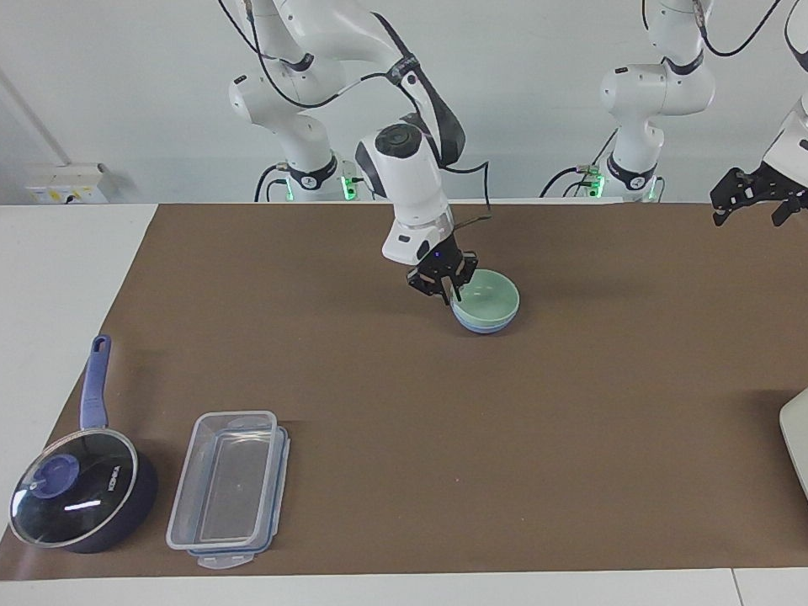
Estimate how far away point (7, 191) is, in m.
1.92
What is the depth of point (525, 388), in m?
0.97
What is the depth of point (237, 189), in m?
1.97
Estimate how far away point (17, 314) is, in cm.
103.4
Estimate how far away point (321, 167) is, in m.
1.26
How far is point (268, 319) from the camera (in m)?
1.04
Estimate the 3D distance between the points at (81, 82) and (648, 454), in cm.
193.7
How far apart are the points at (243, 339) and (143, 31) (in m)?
1.09
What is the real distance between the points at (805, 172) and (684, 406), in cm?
50.1
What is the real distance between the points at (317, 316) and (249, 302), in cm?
15.0
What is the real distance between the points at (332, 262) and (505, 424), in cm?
52.3
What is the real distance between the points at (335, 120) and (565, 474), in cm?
142.0
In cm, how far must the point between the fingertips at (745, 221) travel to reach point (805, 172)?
20.8
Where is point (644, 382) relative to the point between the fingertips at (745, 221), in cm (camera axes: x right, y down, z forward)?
-8.6, 27.3, 20.0
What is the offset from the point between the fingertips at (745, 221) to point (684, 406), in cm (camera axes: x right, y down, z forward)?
-2.3, 31.3, 16.8
